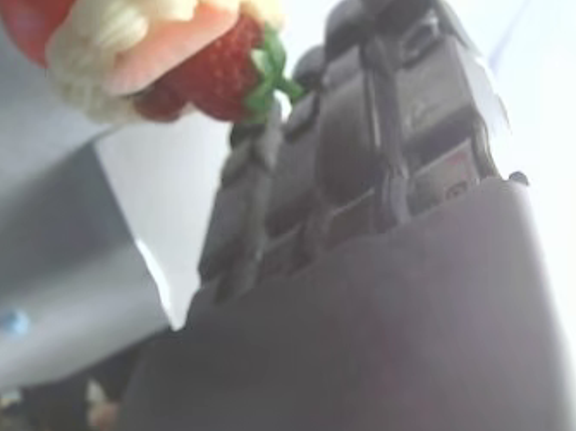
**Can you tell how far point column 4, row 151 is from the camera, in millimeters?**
210 mm

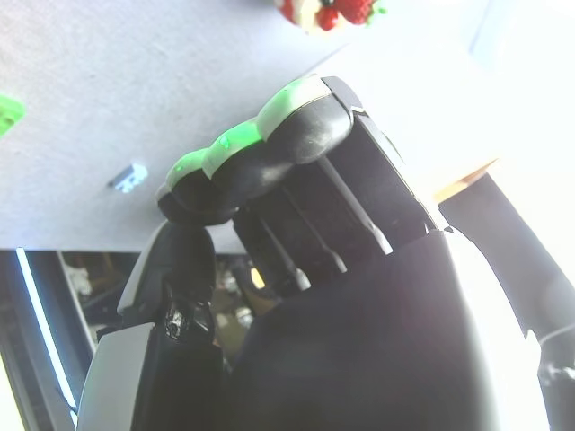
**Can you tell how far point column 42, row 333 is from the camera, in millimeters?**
462 mm

